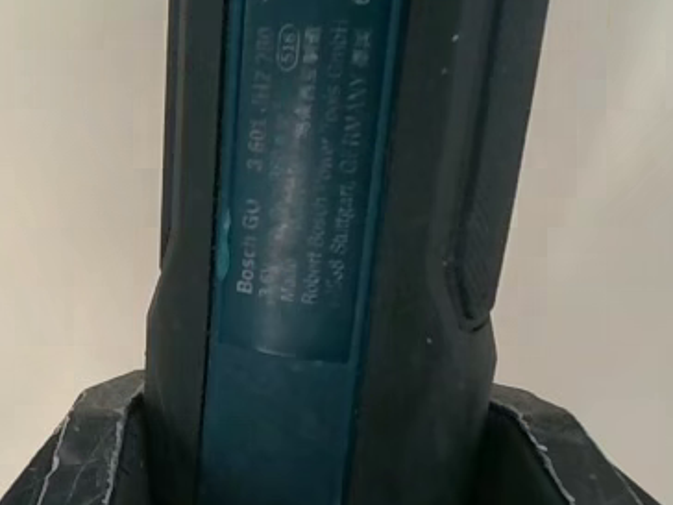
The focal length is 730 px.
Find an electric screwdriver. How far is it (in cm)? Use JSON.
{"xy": [355, 12], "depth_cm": 5.8}
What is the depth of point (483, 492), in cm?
8.2
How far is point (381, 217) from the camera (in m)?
0.062
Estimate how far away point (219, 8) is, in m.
0.061
